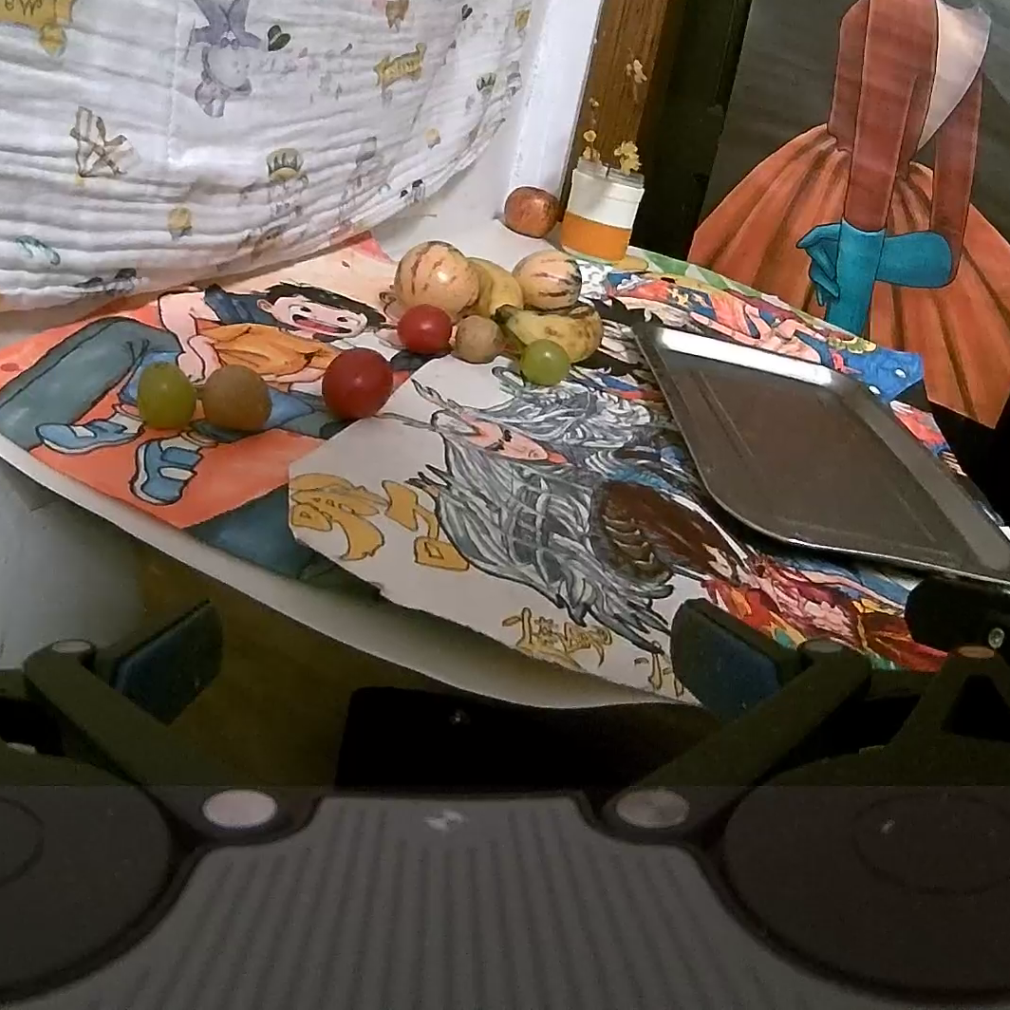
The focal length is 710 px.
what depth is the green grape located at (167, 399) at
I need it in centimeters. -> roughly 25.5 centimeters
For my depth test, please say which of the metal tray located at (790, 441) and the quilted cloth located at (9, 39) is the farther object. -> the metal tray
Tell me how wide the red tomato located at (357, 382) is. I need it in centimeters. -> roughly 2.8 centimeters
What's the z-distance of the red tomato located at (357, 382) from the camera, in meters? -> roughly 0.291 meters
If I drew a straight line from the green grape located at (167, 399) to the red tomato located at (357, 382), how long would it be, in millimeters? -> roughly 79 millimeters
